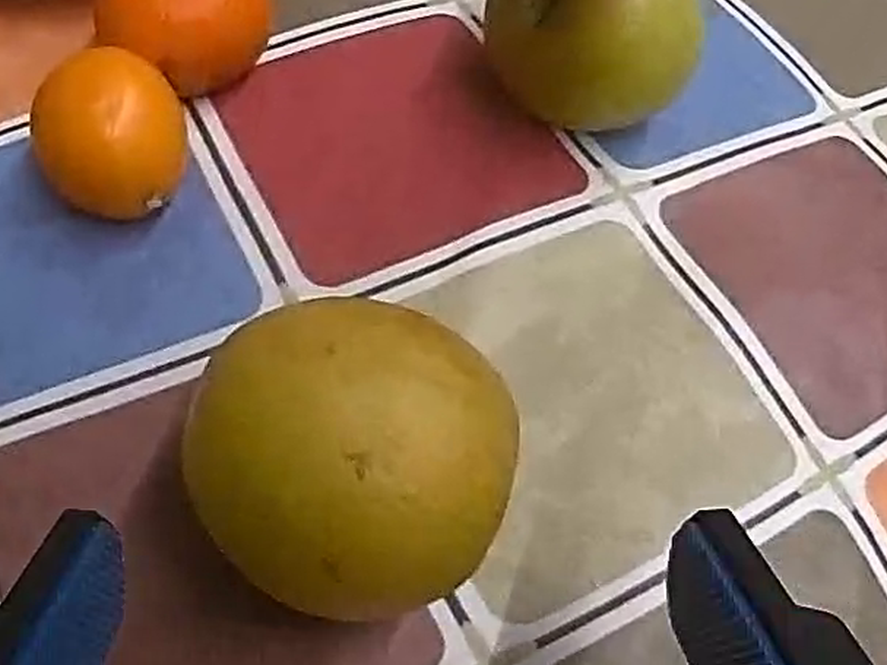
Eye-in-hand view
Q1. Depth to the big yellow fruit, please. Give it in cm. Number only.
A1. 11.2

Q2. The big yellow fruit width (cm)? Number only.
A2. 4.7

